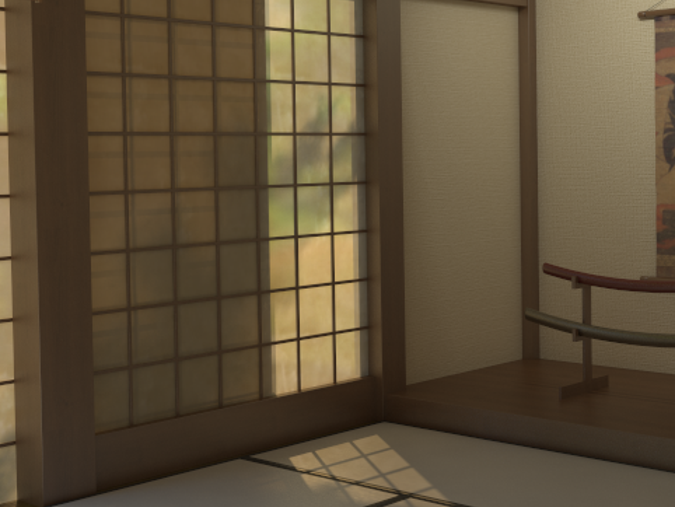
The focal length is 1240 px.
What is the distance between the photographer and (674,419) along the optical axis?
572 centimetres

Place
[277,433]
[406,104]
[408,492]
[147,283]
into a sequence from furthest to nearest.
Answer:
[406,104]
[277,433]
[147,283]
[408,492]

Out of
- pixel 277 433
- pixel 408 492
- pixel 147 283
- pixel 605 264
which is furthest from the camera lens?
pixel 605 264

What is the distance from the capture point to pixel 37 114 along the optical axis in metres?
4.84

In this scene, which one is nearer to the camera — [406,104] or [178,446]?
[178,446]

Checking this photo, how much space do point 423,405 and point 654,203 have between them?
5.86ft

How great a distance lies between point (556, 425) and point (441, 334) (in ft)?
4.19

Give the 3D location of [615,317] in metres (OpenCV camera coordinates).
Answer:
(1.58, 0.36, 7.09)

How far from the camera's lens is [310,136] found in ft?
20.0

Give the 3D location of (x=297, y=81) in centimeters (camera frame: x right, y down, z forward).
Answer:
(-19, -83, 600)

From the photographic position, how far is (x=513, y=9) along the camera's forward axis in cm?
727

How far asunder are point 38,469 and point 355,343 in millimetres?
1961

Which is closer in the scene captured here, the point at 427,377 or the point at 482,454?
the point at 482,454

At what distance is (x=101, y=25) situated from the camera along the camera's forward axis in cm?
515

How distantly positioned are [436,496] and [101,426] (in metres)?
1.43

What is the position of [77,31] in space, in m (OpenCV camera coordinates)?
(-1.04, -0.89, 4.95)

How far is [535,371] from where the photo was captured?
701 cm

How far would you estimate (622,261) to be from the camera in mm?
7037

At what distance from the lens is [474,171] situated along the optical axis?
23.1 feet

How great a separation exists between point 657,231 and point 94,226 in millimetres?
3245

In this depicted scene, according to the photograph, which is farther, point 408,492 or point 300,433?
point 300,433

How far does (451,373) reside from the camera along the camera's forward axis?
696 centimetres

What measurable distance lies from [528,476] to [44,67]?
2600 millimetres
